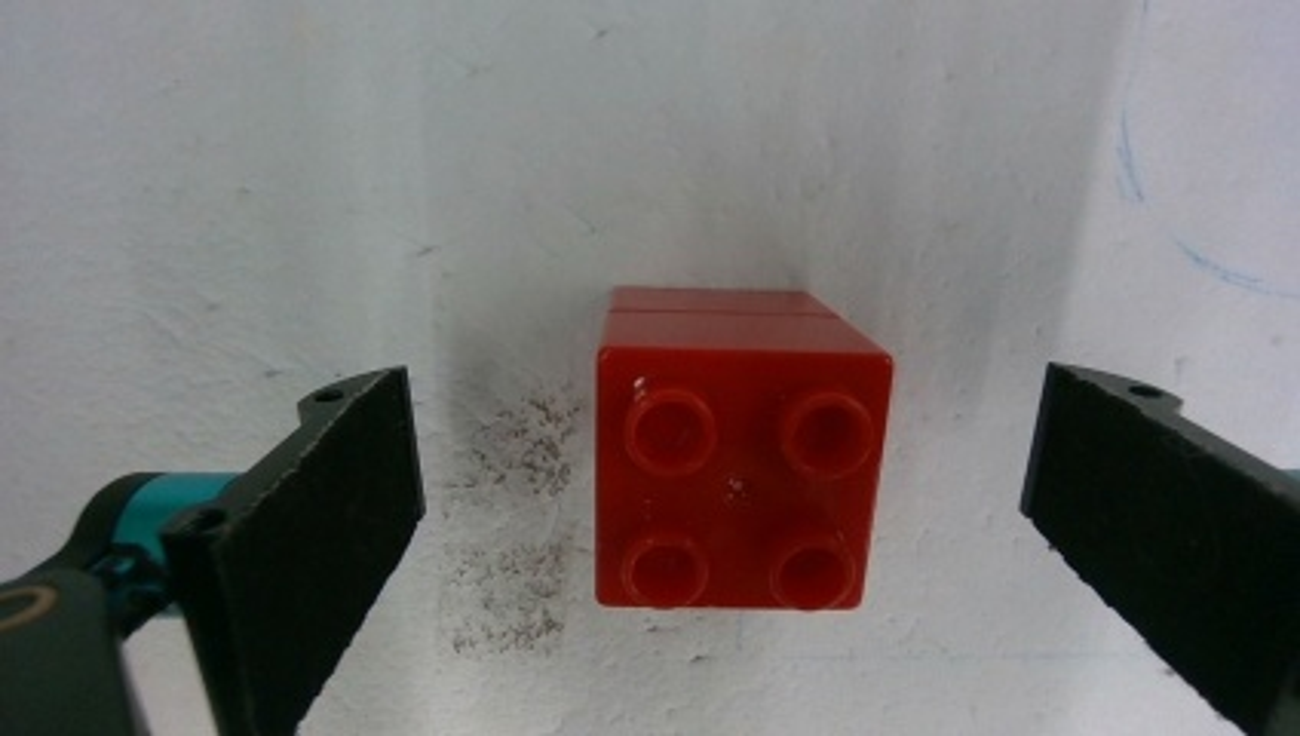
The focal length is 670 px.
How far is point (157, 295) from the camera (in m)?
0.106
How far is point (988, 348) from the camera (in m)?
0.110
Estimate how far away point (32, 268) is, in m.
0.105
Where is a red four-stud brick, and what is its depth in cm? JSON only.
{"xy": [740, 467], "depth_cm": 7.1}
